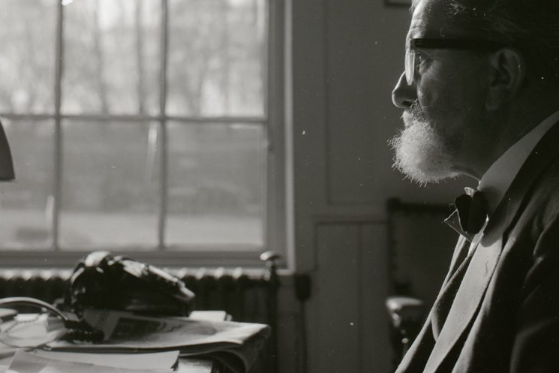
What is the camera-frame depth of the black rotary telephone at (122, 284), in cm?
129.0
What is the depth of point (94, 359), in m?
1.031
